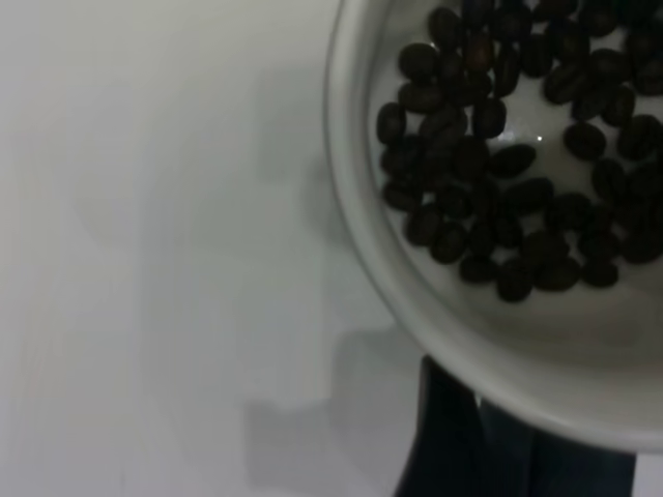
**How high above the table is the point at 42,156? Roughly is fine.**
about 0 centimetres

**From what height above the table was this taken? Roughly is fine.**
about 17 centimetres

